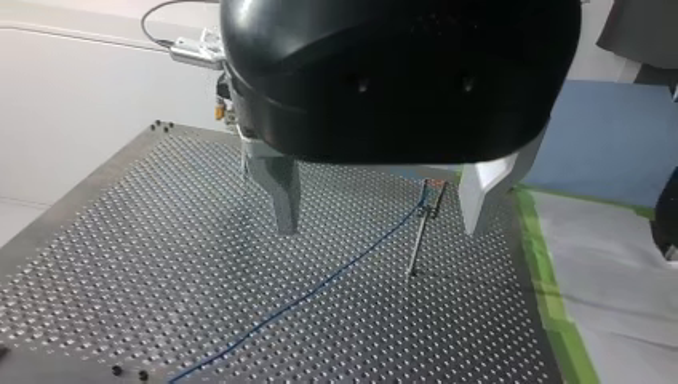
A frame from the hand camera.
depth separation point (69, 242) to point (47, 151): 103.0 cm
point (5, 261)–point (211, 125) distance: 101.2 cm
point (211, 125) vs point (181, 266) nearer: Point (181, 266)
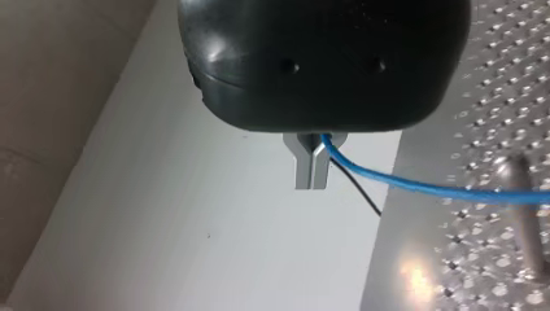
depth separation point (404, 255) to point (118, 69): 208.8 cm
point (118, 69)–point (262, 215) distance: 161.7 cm
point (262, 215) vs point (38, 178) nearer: Point (262, 215)
